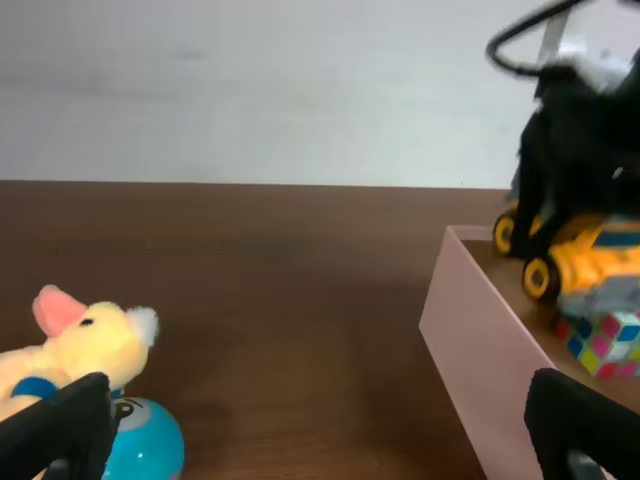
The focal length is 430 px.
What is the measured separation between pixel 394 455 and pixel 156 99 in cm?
49.1

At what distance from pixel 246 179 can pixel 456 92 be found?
0.323 meters

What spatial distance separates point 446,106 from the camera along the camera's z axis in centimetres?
61.7

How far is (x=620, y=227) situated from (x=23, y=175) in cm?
65.6

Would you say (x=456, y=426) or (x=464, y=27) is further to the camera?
(x=464, y=27)

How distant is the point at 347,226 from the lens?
0.541 meters

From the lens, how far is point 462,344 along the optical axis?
0.300 meters

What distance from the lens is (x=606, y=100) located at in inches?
8.09

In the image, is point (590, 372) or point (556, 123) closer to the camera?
point (556, 123)

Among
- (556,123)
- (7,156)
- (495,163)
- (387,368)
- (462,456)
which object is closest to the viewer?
(556,123)

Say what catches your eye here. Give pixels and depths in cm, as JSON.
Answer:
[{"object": "container wall", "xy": [483, 350], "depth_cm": 27.1}, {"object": "yellow toy truck", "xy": [582, 251], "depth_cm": 27.7}]

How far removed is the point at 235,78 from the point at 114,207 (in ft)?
0.726

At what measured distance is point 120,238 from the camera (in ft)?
1.547

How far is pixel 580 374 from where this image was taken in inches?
13.80

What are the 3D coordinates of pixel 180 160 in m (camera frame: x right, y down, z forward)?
(-0.190, -0.108, 0.593)

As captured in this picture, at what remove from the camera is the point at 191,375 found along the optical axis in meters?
0.318

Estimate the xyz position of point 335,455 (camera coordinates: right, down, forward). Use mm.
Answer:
(10, 136, 272)

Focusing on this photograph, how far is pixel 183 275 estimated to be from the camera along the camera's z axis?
0.424m
